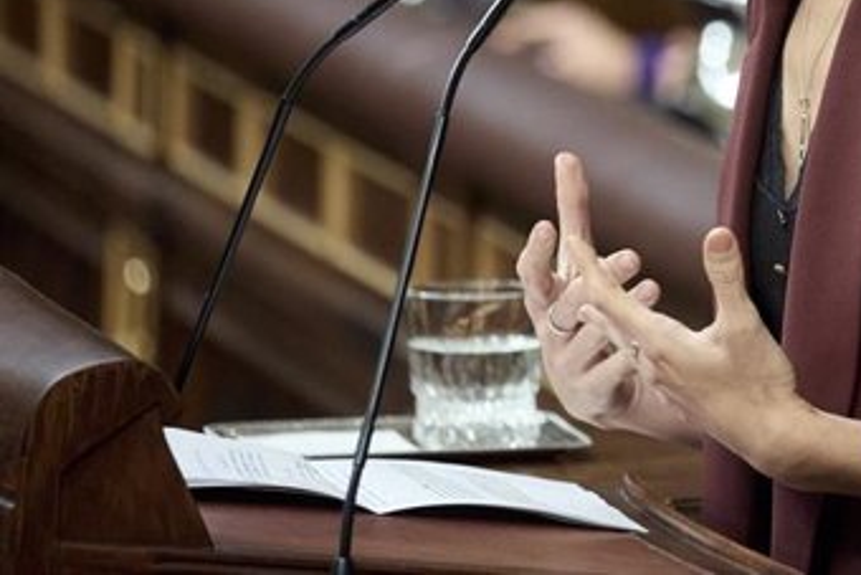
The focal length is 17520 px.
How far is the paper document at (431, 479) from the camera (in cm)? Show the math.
Edge pixels: (172, 461), (636, 521)
Actual size ≈ 25.2 cm
Size in the image = √((636 - 172)² + (521 - 461)²) = 468 px
Distance = focal length · actual size / size in the image = 17520 · 25.2 / 468 = 943.4 cm
